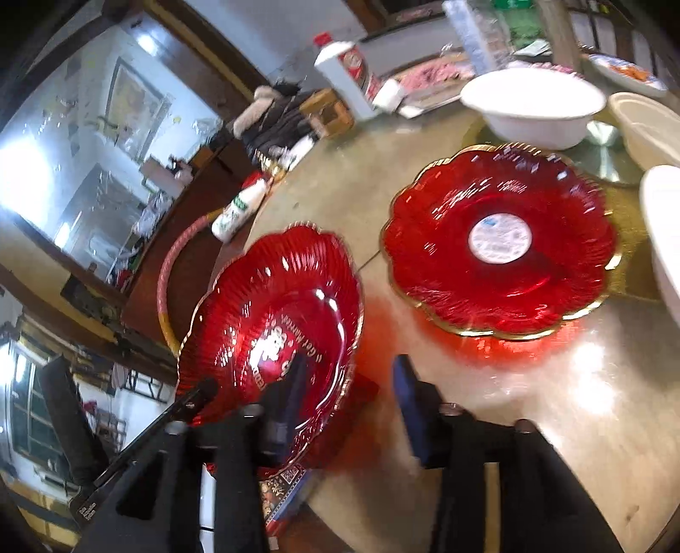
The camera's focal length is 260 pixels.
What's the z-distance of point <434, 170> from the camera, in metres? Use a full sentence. Point <434, 170> appears at a camera distance of 0.186 m.
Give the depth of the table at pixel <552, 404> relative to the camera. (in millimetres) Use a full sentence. The camera is separated from the table at pixel <552, 404> by 117 mm.
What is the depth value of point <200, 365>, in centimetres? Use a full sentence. Point <200, 365> appears at a camera distance of 21.9 cm.
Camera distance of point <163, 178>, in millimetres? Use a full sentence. Along the camera's viewing axis, point <163, 178> is 915 mm out.
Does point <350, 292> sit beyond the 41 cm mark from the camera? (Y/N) N
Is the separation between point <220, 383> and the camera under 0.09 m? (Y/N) N
